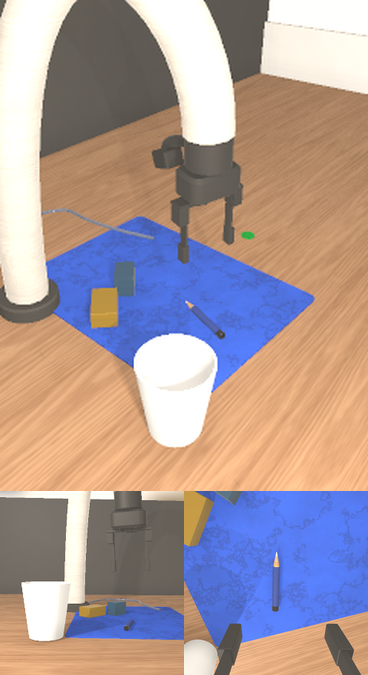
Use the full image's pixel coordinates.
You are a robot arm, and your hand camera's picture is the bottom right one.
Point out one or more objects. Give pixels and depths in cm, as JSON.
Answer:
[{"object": "pen", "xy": [275, 584], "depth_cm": 21.6}, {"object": "block", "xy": [195, 516], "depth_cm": 17.0}]

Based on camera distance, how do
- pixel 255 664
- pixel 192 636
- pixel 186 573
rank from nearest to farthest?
pixel 186 573, pixel 192 636, pixel 255 664

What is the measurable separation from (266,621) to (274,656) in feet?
0.259

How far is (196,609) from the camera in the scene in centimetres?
23.6

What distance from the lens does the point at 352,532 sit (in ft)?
0.687

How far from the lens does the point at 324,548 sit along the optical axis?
21.4cm

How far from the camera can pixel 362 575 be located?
23.1 cm

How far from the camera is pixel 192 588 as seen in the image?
22.2 cm

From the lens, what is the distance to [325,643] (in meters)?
0.271

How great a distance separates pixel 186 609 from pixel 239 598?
8.9cm

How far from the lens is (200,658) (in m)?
0.216

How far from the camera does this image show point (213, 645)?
25.5cm

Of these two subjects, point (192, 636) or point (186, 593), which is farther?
point (192, 636)

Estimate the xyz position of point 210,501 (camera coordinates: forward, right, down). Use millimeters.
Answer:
(178, -79, -99)

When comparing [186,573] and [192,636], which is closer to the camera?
[186,573]

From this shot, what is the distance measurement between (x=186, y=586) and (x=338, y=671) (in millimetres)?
324

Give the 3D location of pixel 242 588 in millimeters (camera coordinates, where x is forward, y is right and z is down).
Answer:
(226, -52, 8)
